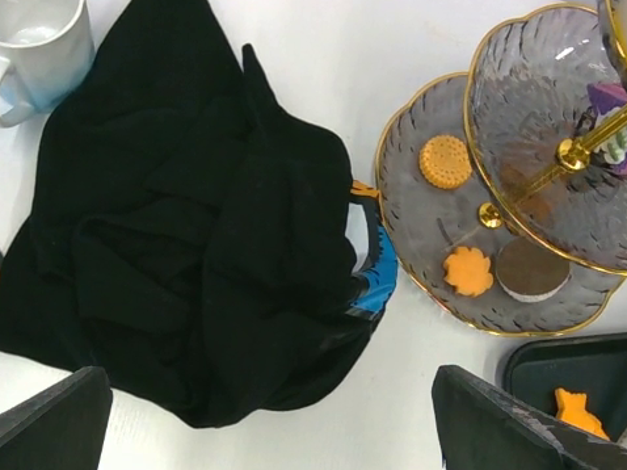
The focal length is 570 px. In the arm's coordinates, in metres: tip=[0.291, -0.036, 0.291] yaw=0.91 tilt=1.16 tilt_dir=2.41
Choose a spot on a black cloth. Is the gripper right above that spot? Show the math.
Black cloth: pixel (177, 282)
Where the gripper would land: (208, 435)
Gap right in the picture ≈ -0.027 m
Gap up in the picture ≈ 0.100 m
Picture right, in the arm's axes = (cos(yaw), sin(yaw)) = (cos(0.91), sin(0.91)) = (0.614, 0.790)
Picture up, in the arm's axes = (-sin(yaw), cos(yaw)) = (-0.790, 0.614)
Move = gap right · picture right + gap up · picture up = -0.027 · (0.614, 0.790) + 0.100 · (-0.790, 0.614) = (-0.096, 0.040) m
Target = tip + move = (0.291, -0.036) + (-0.096, 0.040) = (0.195, 0.004) m
Length of the move = √((-0.096)² + 0.040²) = 0.104 m
Lined up (within 0.02 m)? 0.104 ≥ 0.02, so no
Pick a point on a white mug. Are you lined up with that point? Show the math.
White mug: pixel (26, 26)
Where the gripper would land: (208, 435)
Gap right in the picture ≈ -0.148 m
Gap up in the picture ≈ 0.296 m
Picture right, in the arm's axes = (cos(yaw), sin(yaw)) = (cos(0.91), sin(0.91)) = (0.614, 0.790)
Picture up, in the arm's axes = (-sin(yaw), cos(yaw)) = (-0.790, 0.614)
Move = gap right · picture right + gap up · picture up = -0.148 · (0.614, 0.790) + 0.296 · (-0.790, 0.614) = (-0.325, 0.065) m
Target = tip + move = (0.291, -0.036) + (-0.325, 0.065) = (-0.034, 0.029) m
Length of the move = √((-0.325)² + 0.065²) = 0.331 m
Lined up (within 0.02 m)? 0.331 ≥ 0.02, so no
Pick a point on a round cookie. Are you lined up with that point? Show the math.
Round cookie: pixel (444, 158)
Where the gripper would land: (208, 435)
Gap right in the picture ≈ 0.196 m
Gap up in the picture ≈ 0.236 m
Picture right, in the arm's axes = (cos(yaw), sin(yaw)) = (cos(0.91), sin(0.91)) = (0.614, 0.790)
Picture up, in the arm's axes = (-sin(yaw), cos(yaw)) = (-0.790, 0.614)
Move = gap right · picture right + gap up · picture up = 0.196 · (0.614, 0.790) + 0.236 · (-0.790, 0.614) = (-0.066, 0.300) m
Target = tip + move = (0.291, -0.036) + (-0.066, 0.300) = (0.225, 0.264) m
Length of the move = √((-0.066)² + 0.300²) = 0.307 m
Lined up (within 0.02 m)? 0.307 ≥ 0.02, so no
